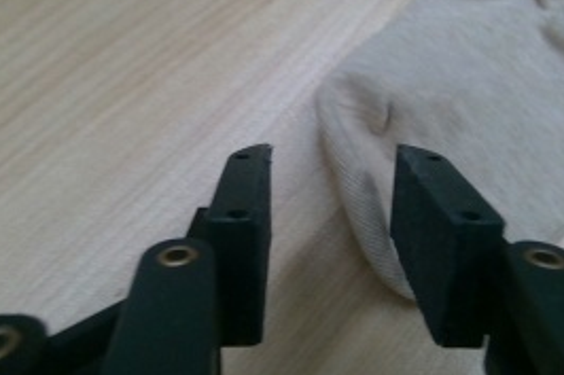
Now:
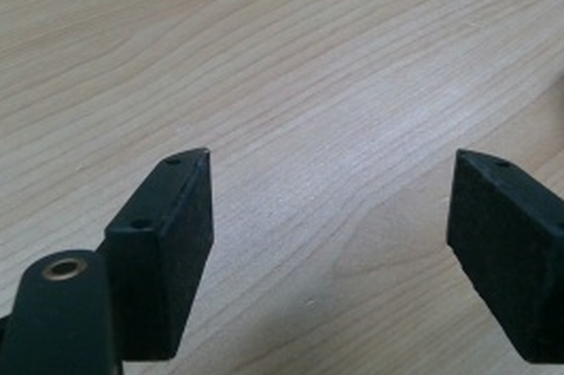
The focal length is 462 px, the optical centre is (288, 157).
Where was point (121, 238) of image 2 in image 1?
on the gripper
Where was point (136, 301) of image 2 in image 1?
on the gripper
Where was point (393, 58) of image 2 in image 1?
[101, 106]
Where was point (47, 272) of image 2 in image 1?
on the gripper
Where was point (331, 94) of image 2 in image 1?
[22, 174]
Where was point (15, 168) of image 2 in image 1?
out of view
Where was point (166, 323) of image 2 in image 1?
on the gripper
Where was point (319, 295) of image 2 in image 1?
out of view
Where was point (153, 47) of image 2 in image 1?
out of view
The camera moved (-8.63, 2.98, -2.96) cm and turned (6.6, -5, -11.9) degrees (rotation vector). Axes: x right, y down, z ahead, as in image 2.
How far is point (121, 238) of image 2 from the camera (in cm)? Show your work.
Match in image 1: it moves with the camera, so can't triangulate
Depth by eye ~ 6.9 cm
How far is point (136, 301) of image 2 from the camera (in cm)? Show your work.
Match in image 1: it moves with the camera, so can't triangulate
Depth by eye ~ 7.2 cm
